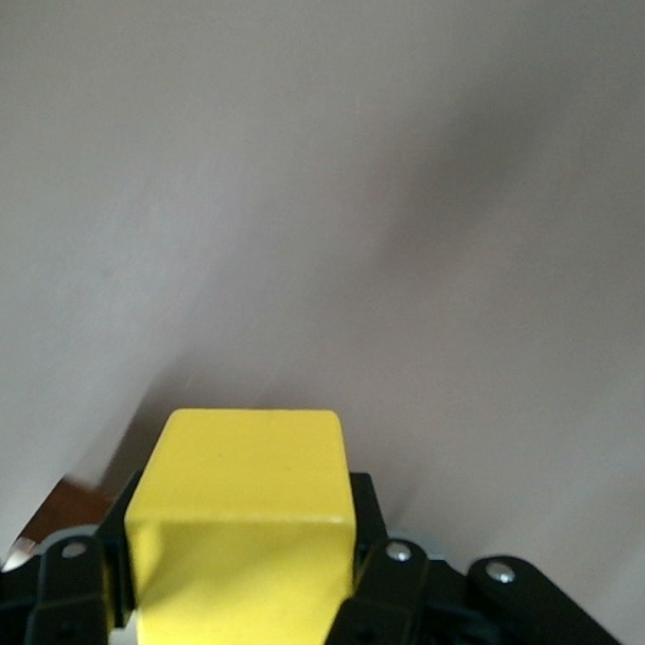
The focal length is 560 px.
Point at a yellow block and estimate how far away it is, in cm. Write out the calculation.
Location: (241, 518)
Endpoints: (126, 527), (354, 527)
Apparent size = 354 - 126 = 228 px
True size ~ 4.8 cm
Distance from the camera = focal length * true size / apparent size = 560 * 4.8 / 228 = 11.8 cm
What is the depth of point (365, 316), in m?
0.491
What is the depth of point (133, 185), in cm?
46.5
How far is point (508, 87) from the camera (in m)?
0.445
